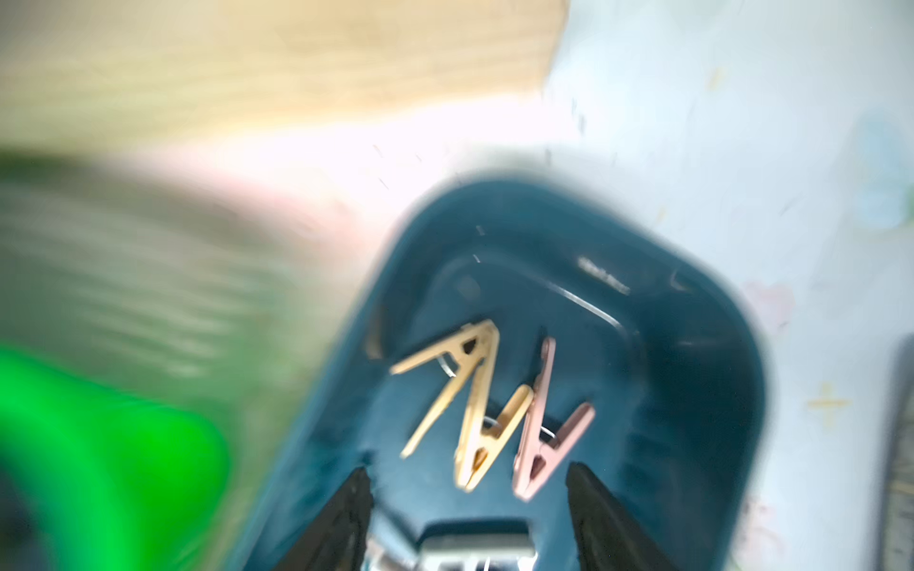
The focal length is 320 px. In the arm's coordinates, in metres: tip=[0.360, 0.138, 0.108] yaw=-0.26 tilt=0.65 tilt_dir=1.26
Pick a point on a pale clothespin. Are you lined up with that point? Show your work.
Pale clothespin: at (538, 458)
Spot straight below the gripper: (456, 423)
Error right in the image ~ 0.045 m
Error up in the image ~ -0.017 m
Image right, in the arm's axes = (cos(yaw), sin(yaw)) = (cos(-0.26), sin(-0.26)) = (0.966, -0.257)
Image up, in the arm's axes = (-sin(yaw), cos(yaw)) = (0.257, 0.966)
Move = error right * image right + error up * image up = 0.045 * (0.966, -0.257) + (-0.017) * (0.257, 0.966) = (0.039, -0.028) m
Goal = tip + move = (0.360, 0.138) + (0.039, -0.028) = (0.399, 0.110) m
Length of the move = sqrt(0.039**2 + (-0.028)**2) = 0.048 m
Lined up (within 0.02 m)? 0.048 >= 0.02, so no
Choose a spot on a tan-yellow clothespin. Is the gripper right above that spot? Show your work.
Tan-yellow clothespin: at (471, 346)
Spot straight below the gripper: (456, 423)
Error right in the image ~ 0.007 m
Error up in the image ~ 0.039 m
Image right, in the arm's axes = (cos(yaw), sin(yaw)) = (cos(-0.26), sin(-0.26)) = (0.966, -0.257)
Image up, in the arm's axes = (-sin(yaw), cos(yaw)) = (0.257, 0.966)
Move = error right * image right + error up * image up = 0.007 * (0.966, -0.257) + 0.039 * (0.257, 0.966) = (0.017, 0.036) m
Goal = tip + move = (0.360, 0.138) + (0.017, 0.036) = (0.377, 0.174) m
Length of the move = sqrt(0.017**2 + 0.036**2) = 0.040 m
Lined up (within 0.02 m)? 0.040 >= 0.02, so no
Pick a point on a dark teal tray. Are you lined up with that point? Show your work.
Dark teal tray: at (512, 254)
Spot straight below the gripper: (456, 423)
Error right in the image ~ 0.031 m
Error up in the image ~ 0.089 m
Image right, in the arm's axes = (cos(yaw), sin(yaw)) = (cos(-0.26), sin(-0.26)) = (0.966, -0.257)
Image up, in the arm's axes = (-sin(yaw), cos(yaw)) = (0.257, 0.966)
Move = error right * image right + error up * image up = 0.031 * (0.966, -0.257) + 0.089 * (0.257, 0.966) = (0.053, 0.078) m
Goal = tip + move = (0.360, 0.138) + (0.053, 0.078) = (0.413, 0.216) m
Length of the move = sqrt(0.053**2 + 0.078**2) = 0.094 m
Lined up (within 0.02 m)? 0.094 >= 0.02, so no
